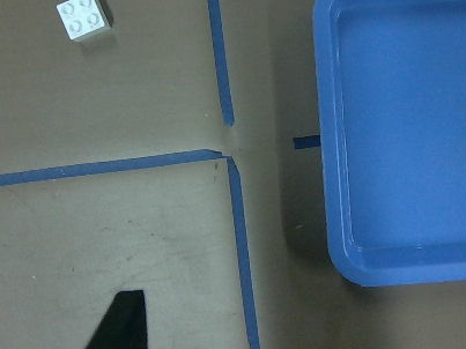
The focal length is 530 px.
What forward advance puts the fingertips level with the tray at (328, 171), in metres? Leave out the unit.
0.287

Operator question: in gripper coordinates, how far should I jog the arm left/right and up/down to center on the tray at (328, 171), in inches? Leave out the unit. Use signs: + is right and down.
[+1.4, +1.2]

